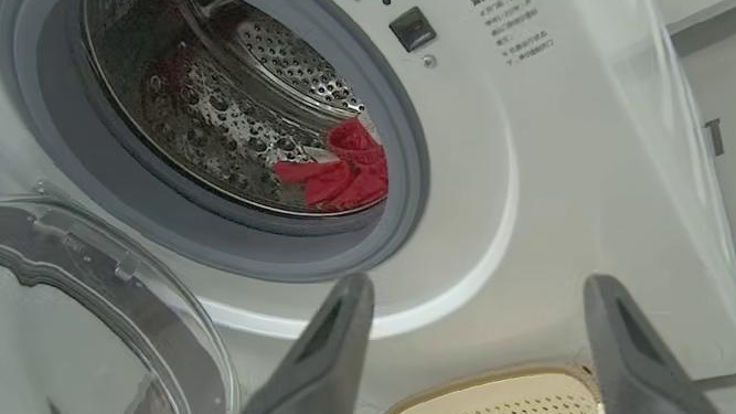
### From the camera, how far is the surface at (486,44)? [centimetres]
Approximately 31.2 centimetres.

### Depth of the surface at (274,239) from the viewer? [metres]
Approximately 0.574 metres.

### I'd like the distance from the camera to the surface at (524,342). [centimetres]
Approximately 49.8 centimetres.

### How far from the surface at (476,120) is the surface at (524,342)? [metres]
Approximately 0.242 metres.

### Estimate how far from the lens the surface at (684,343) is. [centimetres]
Approximately 44.6 centimetres.

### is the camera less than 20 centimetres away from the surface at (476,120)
No.

